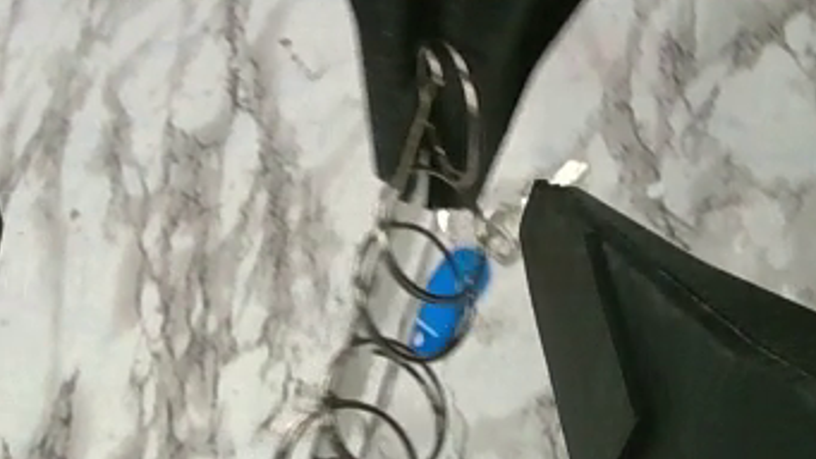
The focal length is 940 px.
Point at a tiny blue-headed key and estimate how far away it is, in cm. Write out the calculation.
Pixel: (460, 276)
Edge pixels: (415, 349), (478, 250)
Apparent span = sqrt((478 - 415)^2 + (349 - 250)^2) = 117 px
True span: about 4.8 cm
Distance = focal length * true span / apparent span = 940 * 4.8 / 117 = 38.6 cm
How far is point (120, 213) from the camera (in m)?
0.540
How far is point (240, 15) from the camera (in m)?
0.569
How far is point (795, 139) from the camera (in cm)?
33.5
